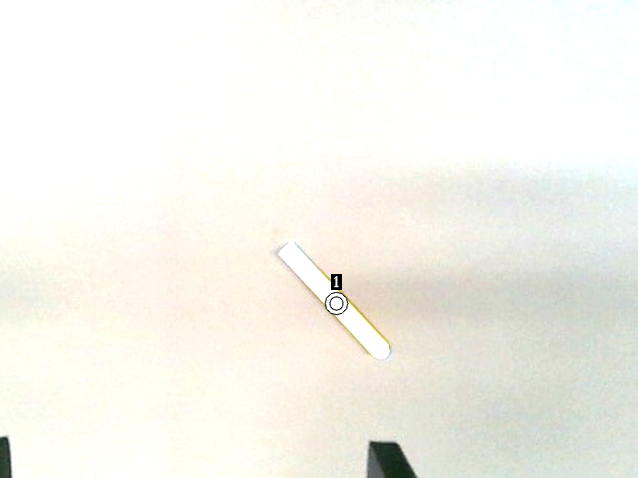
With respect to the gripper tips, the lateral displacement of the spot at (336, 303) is ten centimetres to the right.
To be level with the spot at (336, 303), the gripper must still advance thirty-six centimetres.
